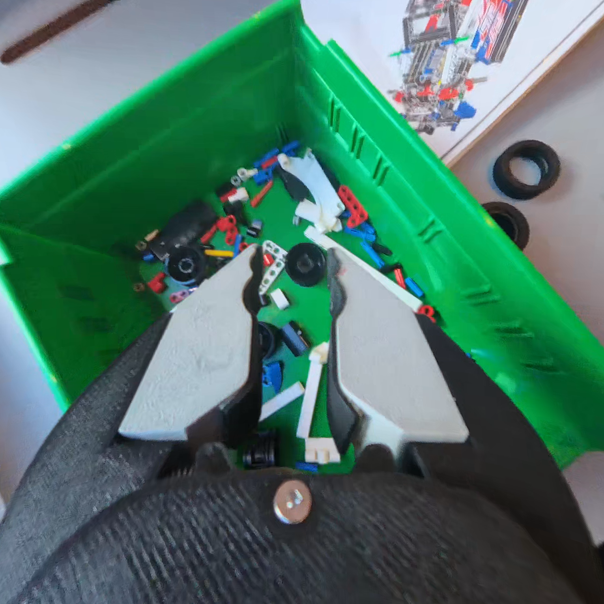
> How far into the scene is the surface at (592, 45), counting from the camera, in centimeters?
25.0cm
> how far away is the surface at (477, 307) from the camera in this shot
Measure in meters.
0.191m
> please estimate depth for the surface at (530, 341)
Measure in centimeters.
16.8cm
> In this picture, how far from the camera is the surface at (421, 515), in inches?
2.0in
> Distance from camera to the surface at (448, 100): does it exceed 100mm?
yep
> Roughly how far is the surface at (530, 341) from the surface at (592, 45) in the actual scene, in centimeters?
27.3cm
